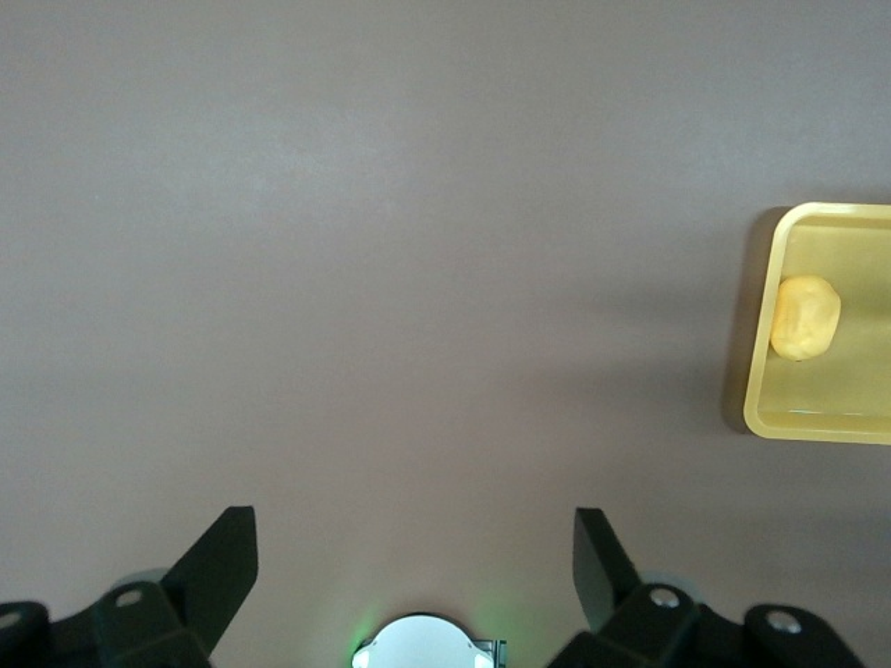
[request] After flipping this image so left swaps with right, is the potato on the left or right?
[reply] left
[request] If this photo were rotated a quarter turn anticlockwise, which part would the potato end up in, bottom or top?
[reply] top
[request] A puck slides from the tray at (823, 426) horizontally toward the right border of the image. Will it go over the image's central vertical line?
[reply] no
